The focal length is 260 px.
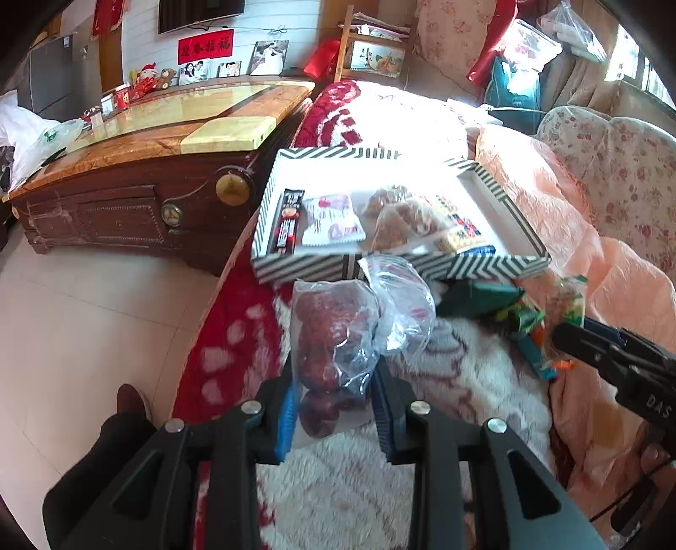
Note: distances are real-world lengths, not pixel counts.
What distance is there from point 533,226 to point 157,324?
87.9 cm

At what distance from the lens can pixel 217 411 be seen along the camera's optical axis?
0.159 m

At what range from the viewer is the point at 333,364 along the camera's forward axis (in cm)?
9.4

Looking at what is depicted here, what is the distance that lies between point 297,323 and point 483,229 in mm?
292

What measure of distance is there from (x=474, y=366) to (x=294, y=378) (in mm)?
179

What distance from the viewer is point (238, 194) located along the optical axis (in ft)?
1.641

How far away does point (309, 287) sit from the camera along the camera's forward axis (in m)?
0.114

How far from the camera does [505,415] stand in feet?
0.567

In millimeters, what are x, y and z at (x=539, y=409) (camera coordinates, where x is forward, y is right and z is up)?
(185, 212, -122)

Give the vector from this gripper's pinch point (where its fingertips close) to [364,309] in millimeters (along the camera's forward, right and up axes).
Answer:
(-24, 12, 27)

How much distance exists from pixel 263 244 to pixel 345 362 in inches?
6.78

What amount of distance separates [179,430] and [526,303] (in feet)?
1.041

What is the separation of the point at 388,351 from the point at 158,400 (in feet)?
2.122

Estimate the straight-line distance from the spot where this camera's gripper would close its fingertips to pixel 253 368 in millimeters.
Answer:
81

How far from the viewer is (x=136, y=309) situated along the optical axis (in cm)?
61.6

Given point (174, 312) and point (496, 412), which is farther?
point (174, 312)

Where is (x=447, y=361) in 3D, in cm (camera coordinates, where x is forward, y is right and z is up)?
(19.9, 9.5, -5.9)

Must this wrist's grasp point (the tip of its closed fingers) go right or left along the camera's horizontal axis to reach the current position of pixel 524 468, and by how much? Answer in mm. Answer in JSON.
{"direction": "right", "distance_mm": 54}

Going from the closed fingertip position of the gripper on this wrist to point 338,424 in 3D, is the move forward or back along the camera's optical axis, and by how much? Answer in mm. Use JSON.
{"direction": "back", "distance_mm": 31}

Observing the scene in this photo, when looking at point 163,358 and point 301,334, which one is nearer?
point 301,334

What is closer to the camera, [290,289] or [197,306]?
[290,289]

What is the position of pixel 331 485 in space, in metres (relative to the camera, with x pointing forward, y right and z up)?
(0.136, -0.002, -0.128)

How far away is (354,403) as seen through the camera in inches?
3.77

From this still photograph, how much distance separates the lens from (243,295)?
0.227 metres

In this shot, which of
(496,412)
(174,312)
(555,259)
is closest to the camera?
(496,412)

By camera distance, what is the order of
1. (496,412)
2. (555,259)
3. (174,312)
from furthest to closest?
(174,312) > (555,259) > (496,412)

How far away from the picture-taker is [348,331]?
3.96 inches
